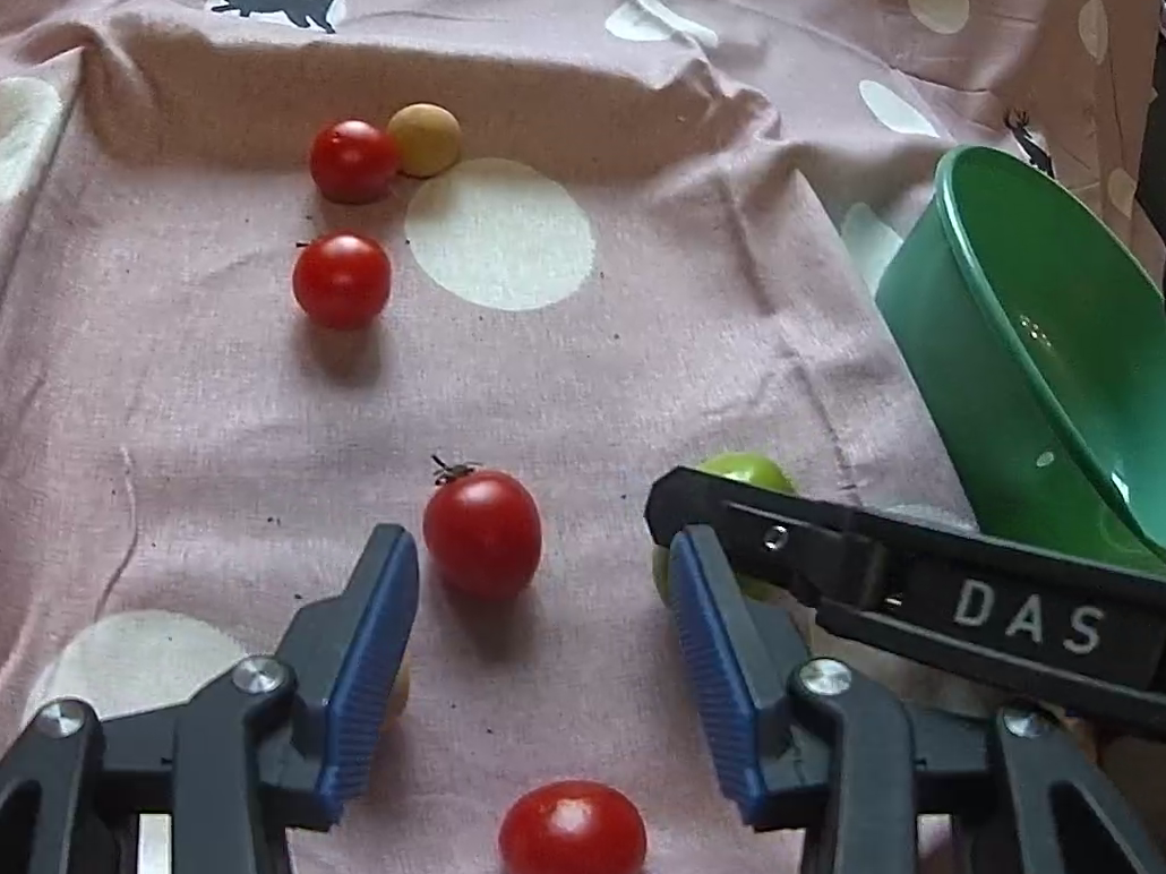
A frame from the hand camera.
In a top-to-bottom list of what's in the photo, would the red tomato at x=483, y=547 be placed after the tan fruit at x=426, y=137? yes
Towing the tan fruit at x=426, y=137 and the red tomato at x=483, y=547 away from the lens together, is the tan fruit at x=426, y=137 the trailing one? no
